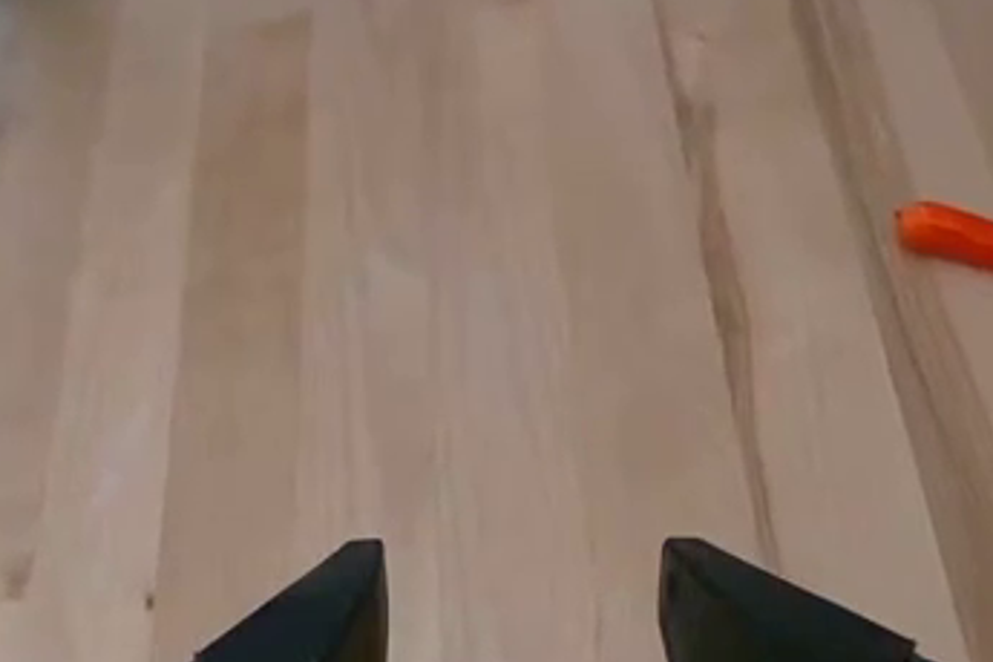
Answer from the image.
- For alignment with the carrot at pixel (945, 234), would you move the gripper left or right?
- right
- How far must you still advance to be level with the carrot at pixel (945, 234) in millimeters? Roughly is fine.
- around 190 mm
